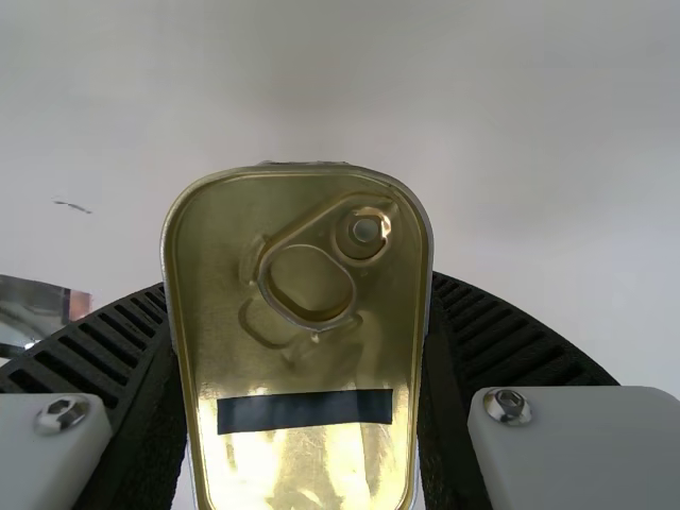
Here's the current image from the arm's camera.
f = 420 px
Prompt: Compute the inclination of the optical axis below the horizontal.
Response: Roughly 80 degrees

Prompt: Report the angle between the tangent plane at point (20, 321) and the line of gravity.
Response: Roughly 90 degrees

